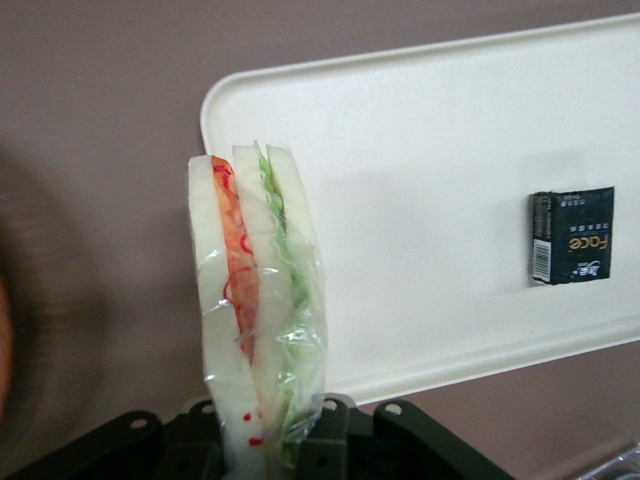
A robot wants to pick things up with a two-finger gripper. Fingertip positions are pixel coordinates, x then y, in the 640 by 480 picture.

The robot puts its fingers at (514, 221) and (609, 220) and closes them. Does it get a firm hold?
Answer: Yes

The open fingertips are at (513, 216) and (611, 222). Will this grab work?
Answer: Yes

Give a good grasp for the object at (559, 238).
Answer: [[536, 181], [539, 288]]

